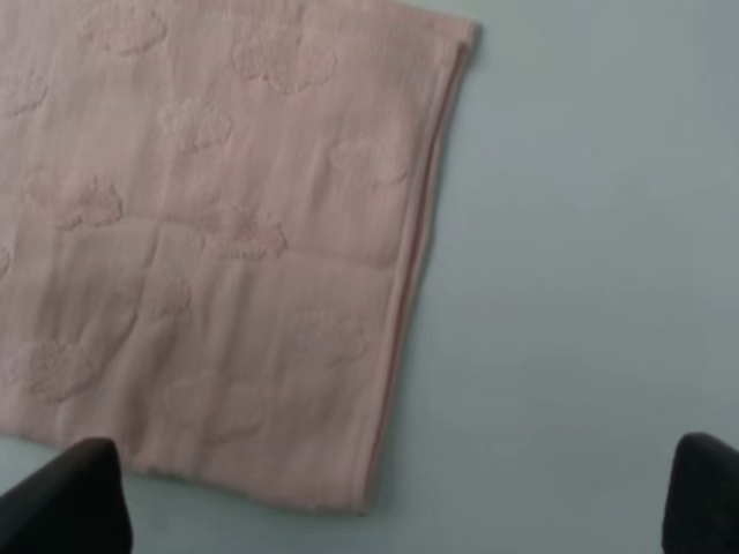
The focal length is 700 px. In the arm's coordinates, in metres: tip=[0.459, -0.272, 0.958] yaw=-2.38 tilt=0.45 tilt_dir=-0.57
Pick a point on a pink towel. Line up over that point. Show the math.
Pink towel: pixel (219, 164)
Where the gripper would land: (414, 359)
Gap right in the picture ≈ -0.099 m
Gap up in the picture ≈ 0.097 m
Picture right, in the arm's axes = (cos(yaw), sin(yaw)) = (cos(-2.38), sin(-2.38)) = (-0.724, -0.690)
Picture up, in the arm's axes = (-sin(yaw), cos(yaw)) = (0.690, -0.724)
Move = gap right · picture right + gap up · picture up = -0.099 · (-0.724, -0.690) + 0.097 · (0.690, -0.724) = (0.139, -0.002) m
Goal = tip + move = (0.459, -0.272) + (0.139, -0.002) = (0.598, -0.274) m
Distance to move = √(0.139² + (-0.002)²) = 0.139 m
Lined up to begin with (within 0.02 m)? 0.139 ≥ 0.02, so no
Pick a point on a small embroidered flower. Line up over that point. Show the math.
Small embroidered flower: pixel (119, 28)
Where the gripper would land: (414, 359)
Gap right in the picture ≈ -0.153 m
Gap up in the picture ≈ 0.168 m
Picture right, in the arm's axes = (cos(yaw), sin(yaw)) = (cos(-2.38), sin(-2.38)) = (-0.724, -0.690)
Picture up, in the arm's axes = (-sin(yaw), cos(yaw)) = (0.690, -0.724)
Move = gap right · picture right + gap up · picture up = -0.153 · (-0.724, -0.690) + 0.168 · (0.690, -0.724) = (0.227, -0.016) m
Goal = tip + move = (0.459, -0.272) + (0.227, -0.016) = (0.686, -0.288) m
Distance to move = √(0.227² + (-0.016)²) = 0.228 m
Lined up to begin with (within 0.02 m)? 0.228 ≥ 0.02, so no
